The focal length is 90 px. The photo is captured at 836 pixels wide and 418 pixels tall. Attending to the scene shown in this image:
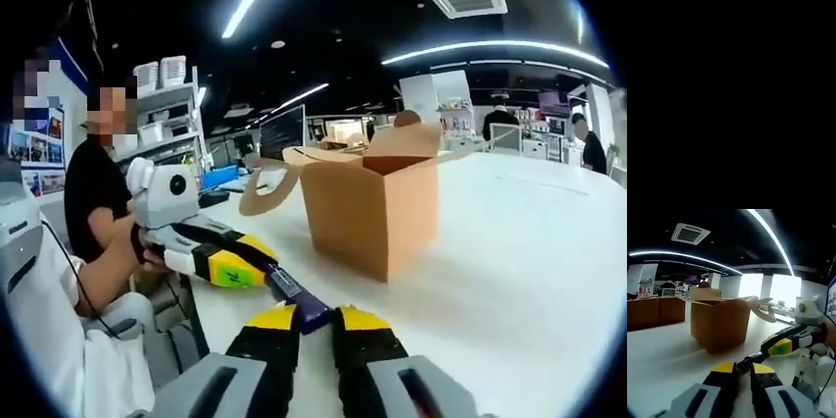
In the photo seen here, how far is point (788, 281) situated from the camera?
375.1cm

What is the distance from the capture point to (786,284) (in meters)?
3.84

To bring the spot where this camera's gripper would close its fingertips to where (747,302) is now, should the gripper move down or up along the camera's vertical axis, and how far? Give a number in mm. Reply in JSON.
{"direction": "up", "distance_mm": 73}

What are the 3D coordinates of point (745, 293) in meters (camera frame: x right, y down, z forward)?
(0.787, -1.130, 5.103)

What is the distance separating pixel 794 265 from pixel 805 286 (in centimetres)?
117.3

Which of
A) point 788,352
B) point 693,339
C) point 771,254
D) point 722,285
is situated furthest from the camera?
point 722,285

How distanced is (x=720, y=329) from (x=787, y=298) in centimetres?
465.1

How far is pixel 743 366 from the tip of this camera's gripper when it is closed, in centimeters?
1.7

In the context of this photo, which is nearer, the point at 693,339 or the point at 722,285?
the point at 693,339

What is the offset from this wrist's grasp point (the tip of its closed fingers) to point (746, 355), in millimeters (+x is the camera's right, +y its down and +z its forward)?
(17, 16, 35)

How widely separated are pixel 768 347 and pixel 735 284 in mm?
5466

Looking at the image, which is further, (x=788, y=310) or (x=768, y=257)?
(x=768, y=257)

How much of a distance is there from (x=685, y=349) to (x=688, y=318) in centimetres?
21.5

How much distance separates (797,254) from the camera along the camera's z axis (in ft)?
6.60

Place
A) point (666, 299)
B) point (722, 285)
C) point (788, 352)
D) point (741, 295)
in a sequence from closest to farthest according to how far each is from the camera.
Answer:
point (788, 352) → point (666, 299) → point (741, 295) → point (722, 285)

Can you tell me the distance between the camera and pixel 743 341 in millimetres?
208

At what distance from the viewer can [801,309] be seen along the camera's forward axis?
178 mm

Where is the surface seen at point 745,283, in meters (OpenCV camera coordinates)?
(0.788, -1.761, 5.087)

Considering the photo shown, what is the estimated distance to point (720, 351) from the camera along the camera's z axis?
0.16 metres

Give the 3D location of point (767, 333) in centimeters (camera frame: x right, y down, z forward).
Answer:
(11.7, 6.5, 28.3)

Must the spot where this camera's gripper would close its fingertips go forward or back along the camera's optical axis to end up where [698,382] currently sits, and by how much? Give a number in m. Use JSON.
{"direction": "back", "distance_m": 0.037}

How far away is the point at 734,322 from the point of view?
0.17 m

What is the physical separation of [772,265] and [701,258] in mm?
3291

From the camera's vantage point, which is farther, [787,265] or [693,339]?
[787,265]

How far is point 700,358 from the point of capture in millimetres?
130

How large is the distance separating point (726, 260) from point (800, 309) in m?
4.66

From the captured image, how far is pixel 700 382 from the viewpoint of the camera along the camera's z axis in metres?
0.08
